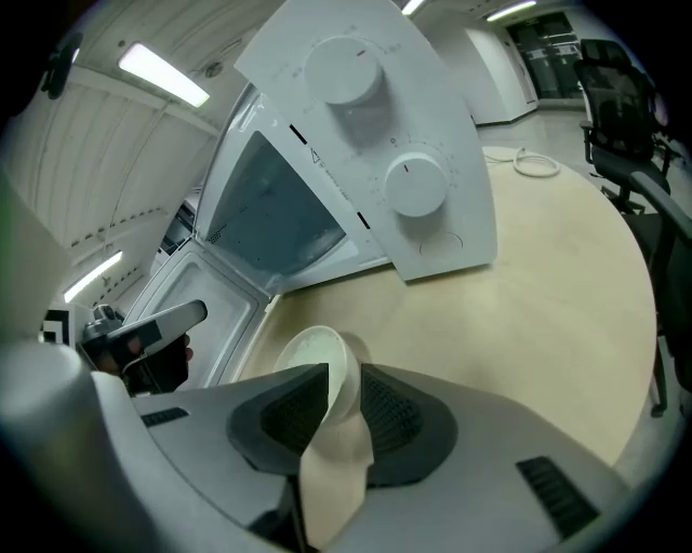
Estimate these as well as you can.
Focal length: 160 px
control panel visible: yes
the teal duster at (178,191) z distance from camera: not in view
